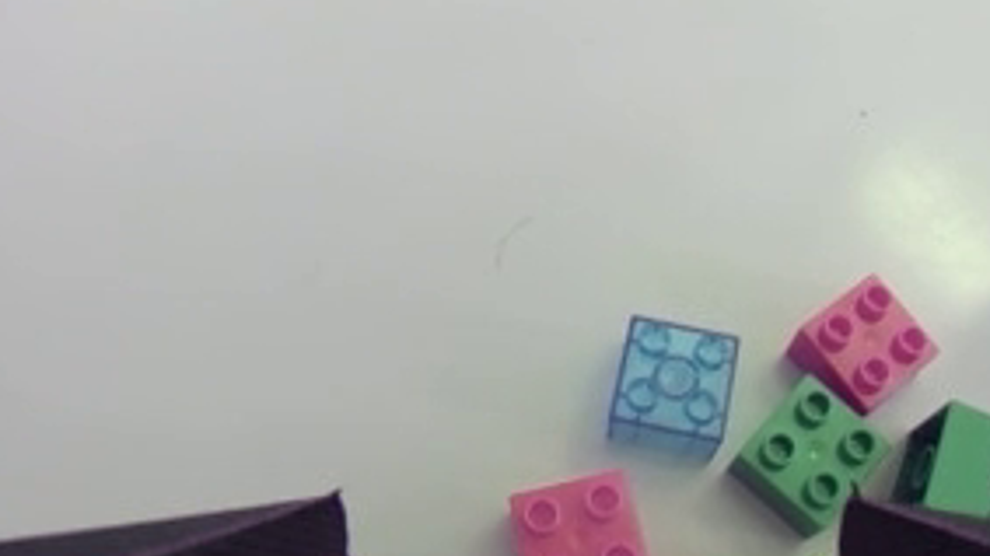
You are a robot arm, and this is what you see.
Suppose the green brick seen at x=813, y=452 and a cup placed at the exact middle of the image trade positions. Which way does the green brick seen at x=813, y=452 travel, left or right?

left

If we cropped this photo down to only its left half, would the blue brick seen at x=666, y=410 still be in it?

no

